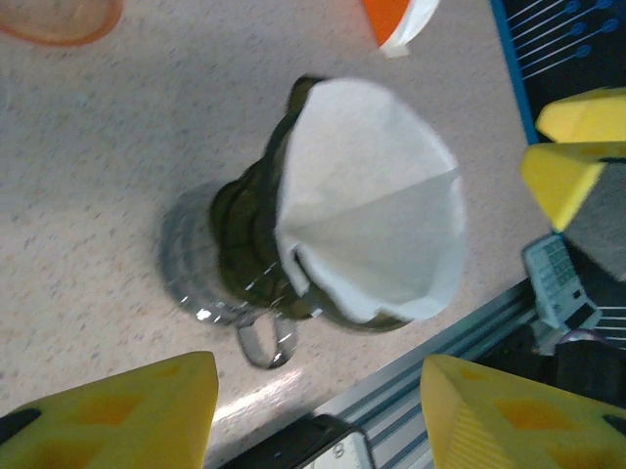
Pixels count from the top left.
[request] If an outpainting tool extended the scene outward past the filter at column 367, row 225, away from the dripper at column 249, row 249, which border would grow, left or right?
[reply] Right
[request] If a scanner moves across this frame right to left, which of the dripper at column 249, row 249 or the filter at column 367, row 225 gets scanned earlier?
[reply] The filter
